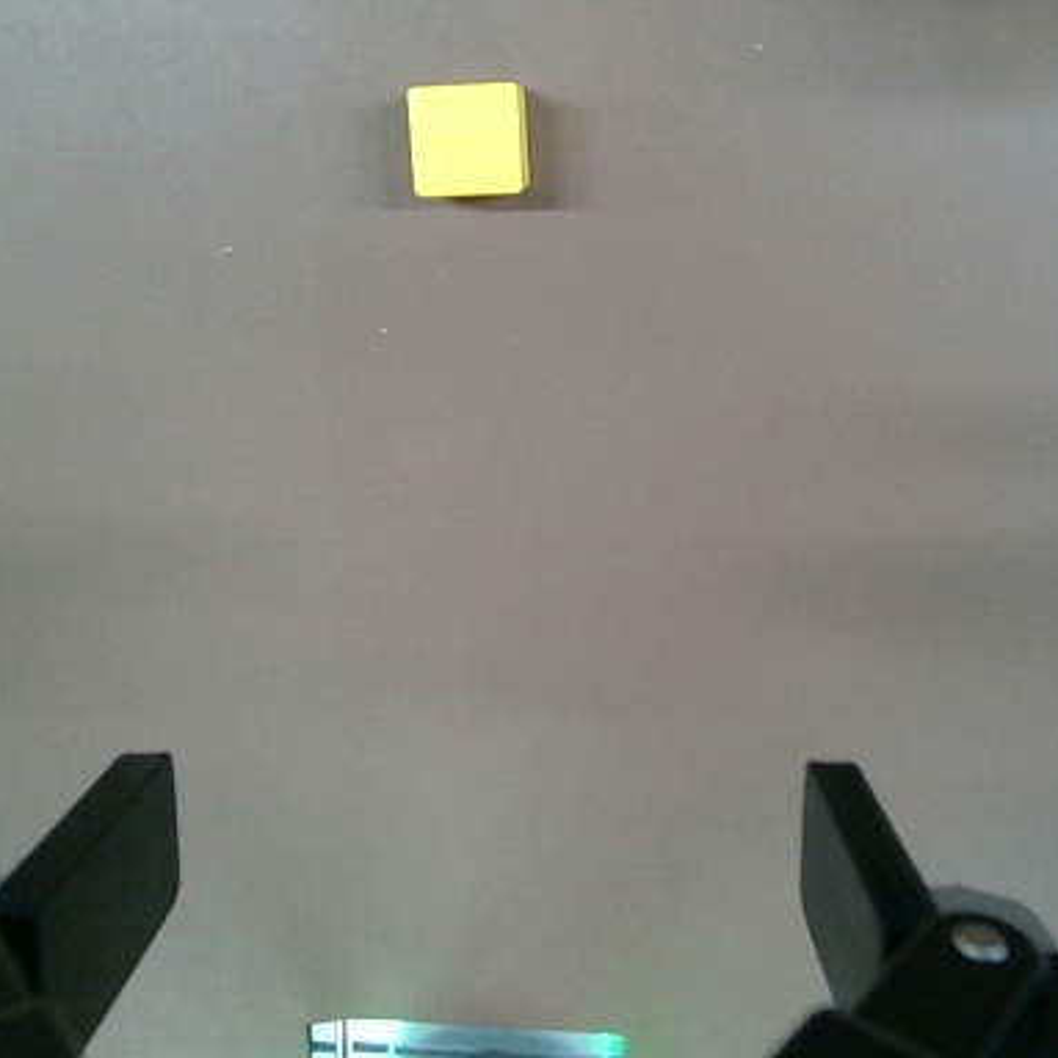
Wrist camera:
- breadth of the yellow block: 0.051 meters
